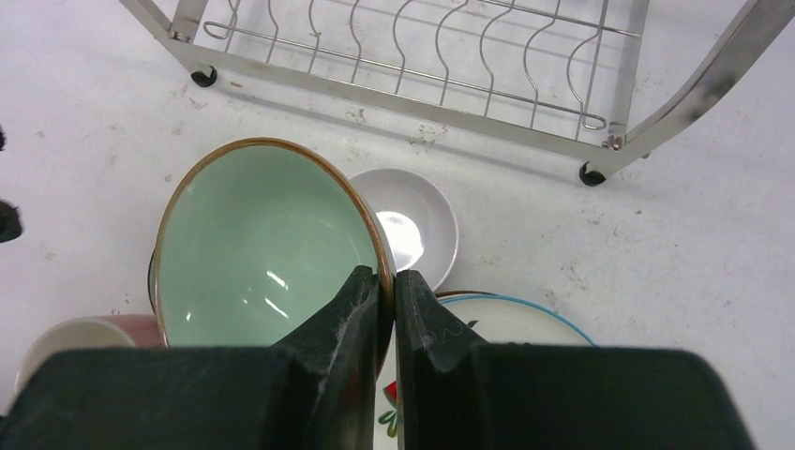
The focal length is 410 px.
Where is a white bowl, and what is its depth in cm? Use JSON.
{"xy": [410, 203], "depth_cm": 35.7}
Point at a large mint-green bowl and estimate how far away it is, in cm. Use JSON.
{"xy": [269, 233], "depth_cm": 18.2}
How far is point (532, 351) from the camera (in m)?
0.034
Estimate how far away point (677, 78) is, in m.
0.385
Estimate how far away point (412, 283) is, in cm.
12.3
